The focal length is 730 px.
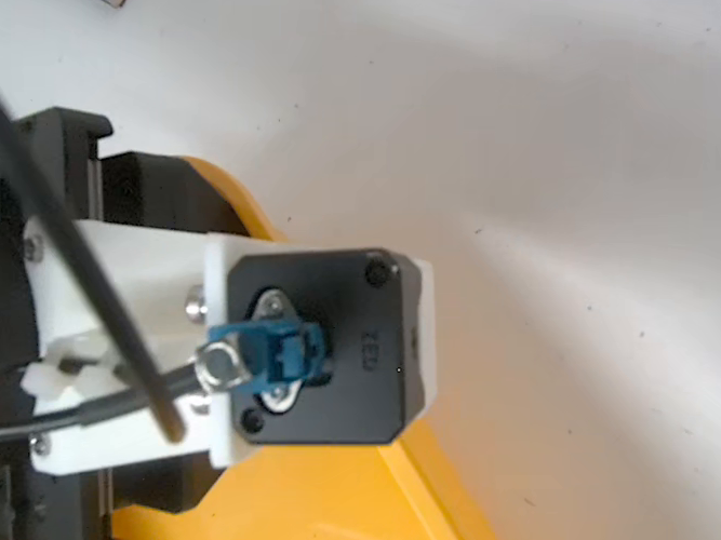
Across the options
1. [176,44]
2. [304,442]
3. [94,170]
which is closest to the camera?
[304,442]

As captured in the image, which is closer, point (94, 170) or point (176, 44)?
point (94, 170)

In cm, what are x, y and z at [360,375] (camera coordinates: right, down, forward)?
(0.0, 1.9, 13.6)

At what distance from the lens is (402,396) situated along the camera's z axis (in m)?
0.134

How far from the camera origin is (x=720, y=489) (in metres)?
0.192

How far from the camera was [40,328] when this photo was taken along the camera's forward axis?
156 millimetres

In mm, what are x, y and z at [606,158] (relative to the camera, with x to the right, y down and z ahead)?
(77, -32, 228)

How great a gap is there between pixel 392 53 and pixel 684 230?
0.405ft

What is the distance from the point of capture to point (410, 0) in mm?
279

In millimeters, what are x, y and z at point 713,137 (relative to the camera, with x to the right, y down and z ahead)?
(103, -36, 214)

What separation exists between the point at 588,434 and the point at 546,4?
13.4cm

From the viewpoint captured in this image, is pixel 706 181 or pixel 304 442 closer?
pixel 304 442

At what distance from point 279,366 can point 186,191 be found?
0.236ft

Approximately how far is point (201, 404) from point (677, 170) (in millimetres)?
156

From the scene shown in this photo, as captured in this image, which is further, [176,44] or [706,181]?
[176,44]

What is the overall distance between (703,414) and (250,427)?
130 mm

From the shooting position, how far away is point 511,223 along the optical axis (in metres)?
0.239

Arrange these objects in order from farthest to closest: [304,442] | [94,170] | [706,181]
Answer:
[706,181] → [94,170] → [304,442]

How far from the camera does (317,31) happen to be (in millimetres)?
298

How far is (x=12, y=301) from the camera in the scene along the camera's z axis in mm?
152

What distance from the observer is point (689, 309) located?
206 mm

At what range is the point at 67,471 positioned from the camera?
154 mm

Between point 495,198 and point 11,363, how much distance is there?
6.11 inches
